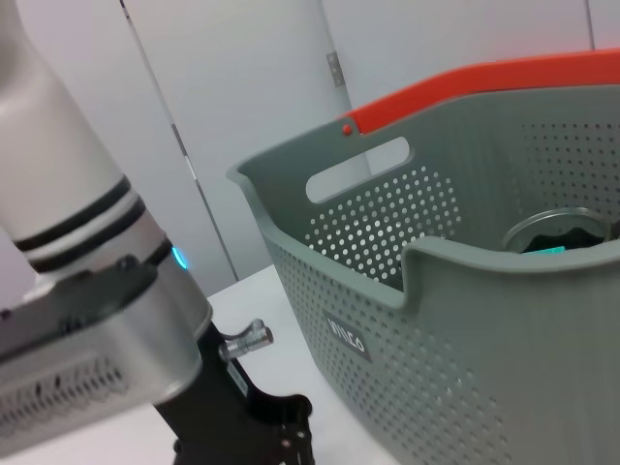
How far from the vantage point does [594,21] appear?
0.419 metres

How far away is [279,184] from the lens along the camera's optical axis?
1.630 ft

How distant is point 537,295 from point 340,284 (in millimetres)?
139

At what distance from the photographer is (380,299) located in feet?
0.890

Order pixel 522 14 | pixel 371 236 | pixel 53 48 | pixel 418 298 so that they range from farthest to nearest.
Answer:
pixel 53 48
pixel 371 236
pixel 522 14
pixel 418 298

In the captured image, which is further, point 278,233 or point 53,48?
point 53,48

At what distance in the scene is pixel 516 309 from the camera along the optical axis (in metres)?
0.199

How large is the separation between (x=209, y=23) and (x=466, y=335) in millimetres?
630

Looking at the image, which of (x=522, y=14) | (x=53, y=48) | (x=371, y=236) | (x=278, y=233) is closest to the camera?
(x=278, y=233)

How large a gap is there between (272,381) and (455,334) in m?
0.320

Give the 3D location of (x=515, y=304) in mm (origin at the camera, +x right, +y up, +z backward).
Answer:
(67, -23, -198)

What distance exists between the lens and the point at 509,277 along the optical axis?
19.2cm

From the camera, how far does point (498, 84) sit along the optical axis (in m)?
0.505

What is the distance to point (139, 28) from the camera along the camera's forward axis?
724mm

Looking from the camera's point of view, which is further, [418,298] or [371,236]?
[371,236]

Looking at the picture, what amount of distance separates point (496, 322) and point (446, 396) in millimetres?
77

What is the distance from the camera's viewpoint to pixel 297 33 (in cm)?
77.7

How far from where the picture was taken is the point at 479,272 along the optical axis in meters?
0.202

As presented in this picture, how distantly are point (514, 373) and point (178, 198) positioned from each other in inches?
25.06

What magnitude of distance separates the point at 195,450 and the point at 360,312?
0.118 meters

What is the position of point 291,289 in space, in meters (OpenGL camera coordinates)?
(-0.019, -0.040, -0.445)

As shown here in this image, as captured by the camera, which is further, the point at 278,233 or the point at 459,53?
the point at 459,53

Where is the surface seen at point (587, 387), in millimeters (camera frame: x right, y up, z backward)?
(94, -53, -205)
